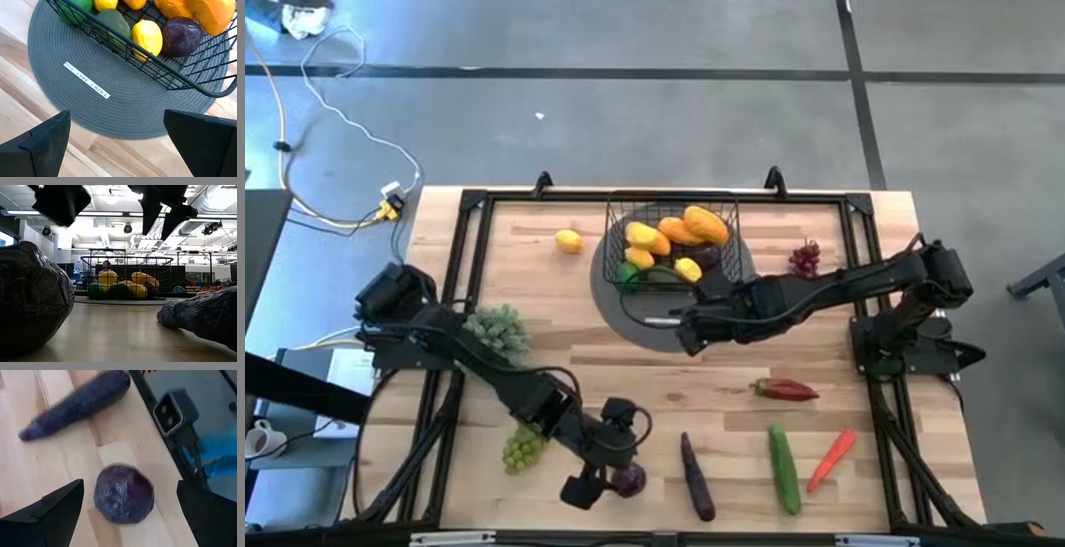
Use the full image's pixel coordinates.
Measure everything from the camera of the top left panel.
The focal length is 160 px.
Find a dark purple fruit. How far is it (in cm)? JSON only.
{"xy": [181, 36], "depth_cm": 24.0}
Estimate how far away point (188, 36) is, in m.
0.239
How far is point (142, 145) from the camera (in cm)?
25.9
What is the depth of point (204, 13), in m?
0.233
